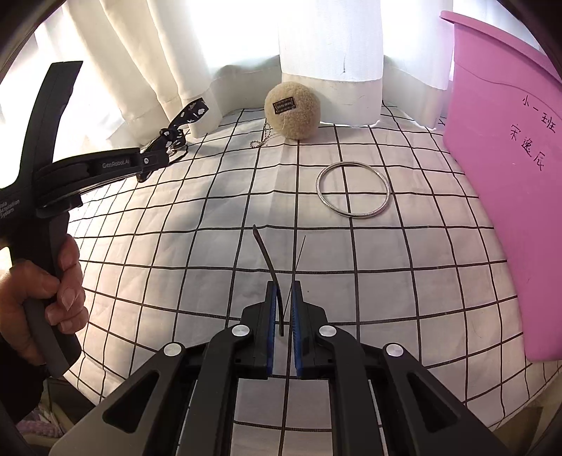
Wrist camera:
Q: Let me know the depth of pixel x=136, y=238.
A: 0.213 metres
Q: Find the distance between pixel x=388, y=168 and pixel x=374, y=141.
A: 0.050 metres
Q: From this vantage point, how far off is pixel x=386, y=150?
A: 0.220 metres
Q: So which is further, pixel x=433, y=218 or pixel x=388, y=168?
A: pixel x=388, y=168
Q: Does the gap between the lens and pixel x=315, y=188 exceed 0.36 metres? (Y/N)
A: N
